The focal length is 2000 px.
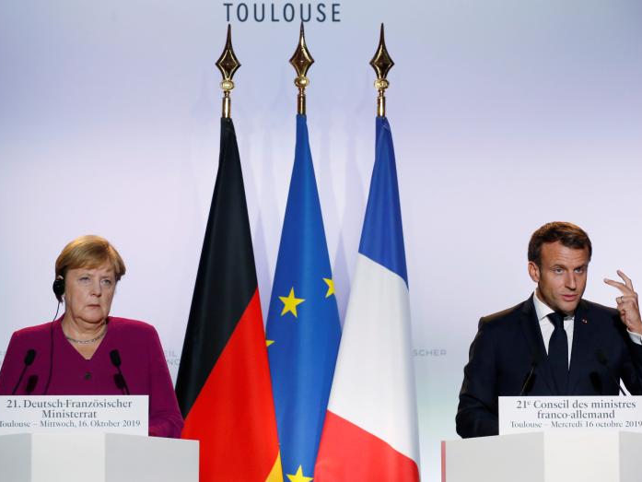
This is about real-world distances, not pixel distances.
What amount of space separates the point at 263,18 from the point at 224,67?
2.85 feet

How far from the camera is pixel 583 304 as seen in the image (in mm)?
8519

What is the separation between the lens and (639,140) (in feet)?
33.8

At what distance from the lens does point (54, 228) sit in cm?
1011

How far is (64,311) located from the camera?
911cm

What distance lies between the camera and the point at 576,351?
8.29m

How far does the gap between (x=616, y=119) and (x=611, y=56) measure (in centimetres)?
33

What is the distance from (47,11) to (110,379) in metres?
2.73

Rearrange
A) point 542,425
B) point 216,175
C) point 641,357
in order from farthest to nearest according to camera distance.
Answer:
1. point 216,175
2. point 641,357
3. point 542,425

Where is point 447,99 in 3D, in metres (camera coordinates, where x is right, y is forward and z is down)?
(0.65, 10.32, -0.73)

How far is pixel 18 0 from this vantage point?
34.1ft

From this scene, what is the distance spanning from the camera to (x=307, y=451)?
356 inches

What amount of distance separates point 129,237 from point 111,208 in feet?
0.58

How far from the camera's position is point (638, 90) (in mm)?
10330

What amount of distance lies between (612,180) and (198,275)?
231 cm

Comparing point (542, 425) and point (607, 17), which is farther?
point (607, 17)

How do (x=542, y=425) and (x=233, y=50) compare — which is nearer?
(x=542, y=425)

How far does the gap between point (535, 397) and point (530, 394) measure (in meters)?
1.92

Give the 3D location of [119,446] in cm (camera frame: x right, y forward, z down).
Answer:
(-59, 588, 60)

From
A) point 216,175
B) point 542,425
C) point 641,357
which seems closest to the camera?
point 542,425

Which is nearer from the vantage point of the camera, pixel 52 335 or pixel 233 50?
pixel 52 335

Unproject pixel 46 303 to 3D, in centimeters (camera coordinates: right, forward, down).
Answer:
(-137, 1003, 31)

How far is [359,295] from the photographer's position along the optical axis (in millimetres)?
9273
